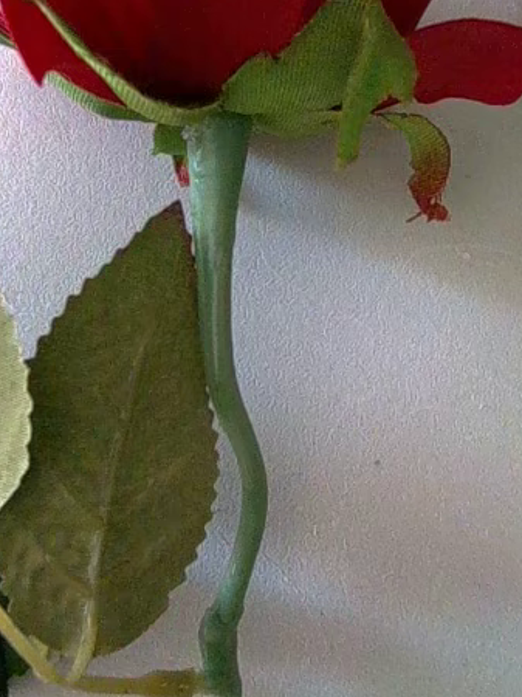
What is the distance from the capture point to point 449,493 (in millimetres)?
118

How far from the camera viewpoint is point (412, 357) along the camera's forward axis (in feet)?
0.388

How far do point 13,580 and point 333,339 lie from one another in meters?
0.067

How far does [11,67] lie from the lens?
111 mm

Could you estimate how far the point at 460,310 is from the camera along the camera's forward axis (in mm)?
119

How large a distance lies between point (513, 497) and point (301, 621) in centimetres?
4.8

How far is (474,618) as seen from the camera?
119 mm

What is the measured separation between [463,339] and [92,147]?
0.263 ft

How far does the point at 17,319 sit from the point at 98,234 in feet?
0.069

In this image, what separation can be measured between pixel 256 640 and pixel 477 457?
0.179 feet

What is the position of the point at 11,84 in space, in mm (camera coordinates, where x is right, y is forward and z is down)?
(-46, 111, -49)

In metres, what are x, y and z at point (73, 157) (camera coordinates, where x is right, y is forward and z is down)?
(-0.035, 0.112, -0.035)

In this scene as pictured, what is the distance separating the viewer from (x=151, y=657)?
112mm

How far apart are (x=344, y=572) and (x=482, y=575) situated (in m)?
0.028

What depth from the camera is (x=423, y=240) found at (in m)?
0.119

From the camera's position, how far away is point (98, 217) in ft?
0.367

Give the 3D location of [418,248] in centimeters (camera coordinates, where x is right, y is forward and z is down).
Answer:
(3.1, 11.9, -2.0)

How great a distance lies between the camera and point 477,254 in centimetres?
12.0
